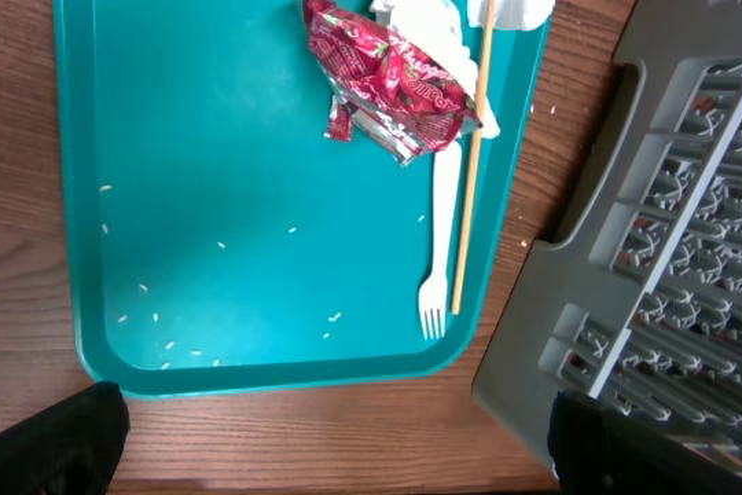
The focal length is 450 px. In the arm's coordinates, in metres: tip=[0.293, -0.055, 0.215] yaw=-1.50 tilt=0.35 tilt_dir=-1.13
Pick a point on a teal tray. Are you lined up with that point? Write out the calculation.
Teal tray: at (195, 95)
Spot straight below the gripper: (231, 194)
Gap right in the picture ≈ -0.018 m
Gap up in the picture ≈ 0.062 m
Picture right, in the arm's axes = (cos(yaw), sin(yaw)) = (cos(-1.50), sin(-1.50)) = (0.071, -0.997)
Picture up, in the arm's axes = (-sin(yaw), cos(yaw)) = (0.997, 0.071)
Move = gap right × picture right + gap up × picture up = -0.018 × (0.071, -0.997) + 0.062 × (0.997, 0.071) = (0.061, 0.022) m
Goal = tip + move = (0.293, -0.055) + (0.061, 0.022) = (0.354, -0.033) m
Length of the move = √(0.061² + 0.022²) = 0.065 m
Lined up (within 0.02 m)? 0.065 ≥ 0.02, so no
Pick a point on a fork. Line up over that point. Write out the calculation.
Fork: at (445, 164)
Spot straight below the gripper: (231, 194)
Gap right in the picture ≈ 0.154 m
Gap up in the picture ≈ 0.016 m
Picture right, in the arm's axes = (cos(yaw), sin(yaw)) = (cos(-1.50), sin(-1.50)) = (0.071, -0.997)
Picture up, in the arm's axes = (-sin(yaw), cos(yaw)) = (0.997, 0.071)
Move = gap right × picture right + gap up × picture up = 0.154 × (0.071, -0.997) + 0.016 × (0.997, 0.071) = (0.027, -0.152) m
Goal = tip + move = (0.293, -0.055) + (0.027, -0.152) = (0.320, -0.207) m
Length of the move = √(0.027² + (-0.152)²) = 0.154 m
Lined up already (within 0.02 m)? 0.154 ≥ 0.02, so no
